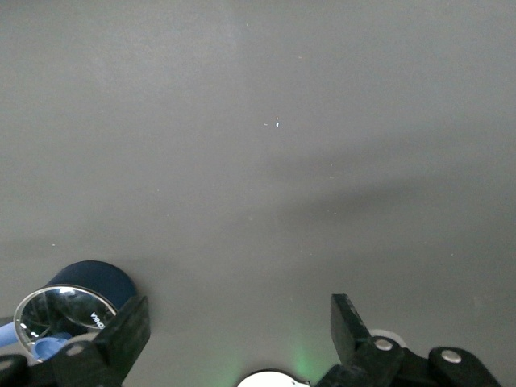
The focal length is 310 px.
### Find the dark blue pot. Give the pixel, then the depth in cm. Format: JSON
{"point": [80, 294], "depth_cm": 48.9}

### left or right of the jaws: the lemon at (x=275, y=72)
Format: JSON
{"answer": null}

